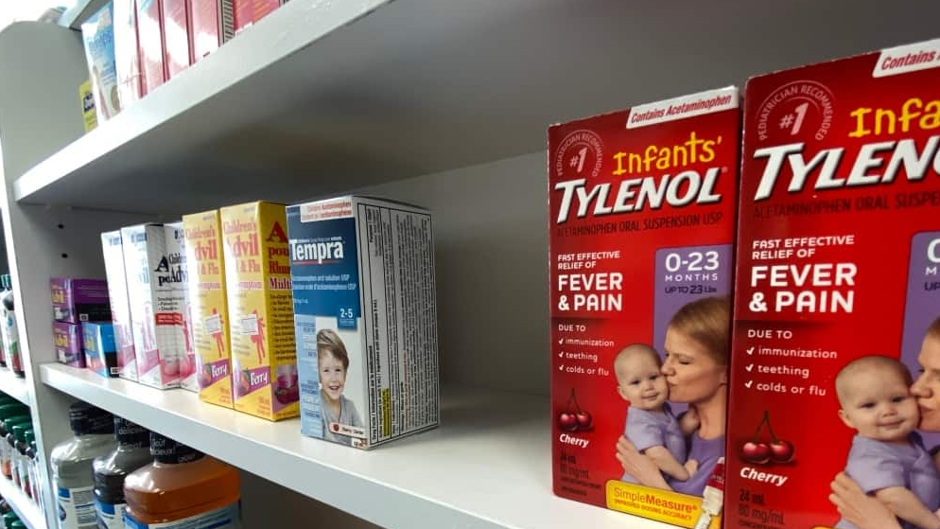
(1) So how far away from us is the medicine carton seen at [643, 305] in this picture? Roughly is fine. Don't use digits.
Solution: Twenty-two centimetres
(2) Tell which is farther away: the amber liquid bottle seen at [173, 524] or the spot at pixel [891, 337].
Solution: The amber liquid bottle seen at [173, 524]
(3) Answer this for the image: the spot at pixel [662, 362] closer to the camera than the spot at pixel [861, 299]? (Y/N)
Solution: N
(4) camera to the spot at pixel [797, 223] distance pls
Roughly is fine. Don't use digits.
Solution: Nineteen centimetres
